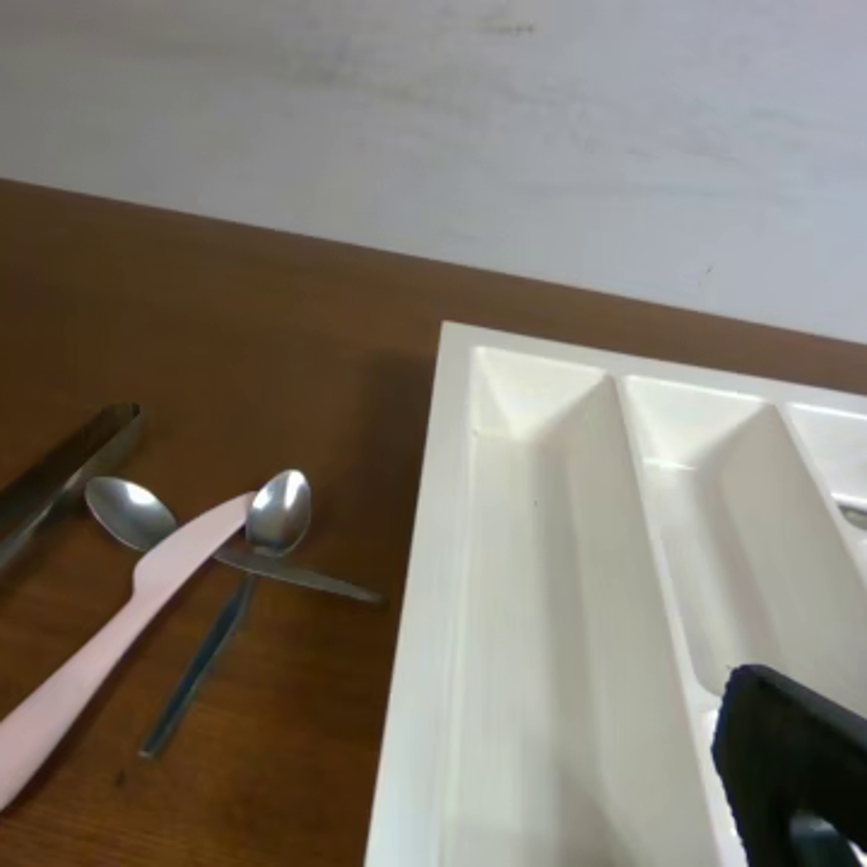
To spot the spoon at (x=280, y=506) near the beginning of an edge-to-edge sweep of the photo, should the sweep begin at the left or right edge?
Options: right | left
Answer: left
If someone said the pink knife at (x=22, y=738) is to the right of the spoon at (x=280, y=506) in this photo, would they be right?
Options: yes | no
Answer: no
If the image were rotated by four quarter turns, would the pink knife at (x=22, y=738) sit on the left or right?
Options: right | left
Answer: left
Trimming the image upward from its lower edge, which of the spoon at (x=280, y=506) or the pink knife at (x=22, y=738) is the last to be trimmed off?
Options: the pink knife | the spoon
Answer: the spoon
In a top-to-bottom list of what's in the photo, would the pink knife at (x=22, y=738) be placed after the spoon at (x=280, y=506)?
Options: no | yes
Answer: yes
